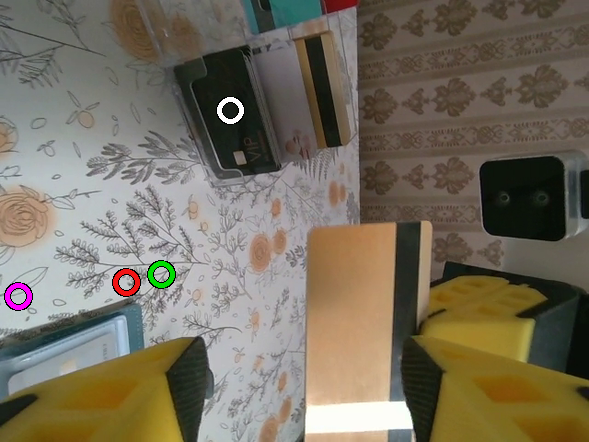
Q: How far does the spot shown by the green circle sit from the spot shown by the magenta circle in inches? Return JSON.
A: {"estimate_in": 3.5}
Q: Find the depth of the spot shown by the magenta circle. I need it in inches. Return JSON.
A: {"estimate_in": 6.8}
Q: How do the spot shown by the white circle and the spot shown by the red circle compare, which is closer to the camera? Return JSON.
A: {"estimate": "spot shown by the red circle"}
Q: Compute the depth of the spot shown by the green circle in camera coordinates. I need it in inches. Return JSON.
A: {"estimate_in": 10.0}
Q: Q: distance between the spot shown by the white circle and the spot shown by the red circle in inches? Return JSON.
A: {"estimate_in": 5.5}
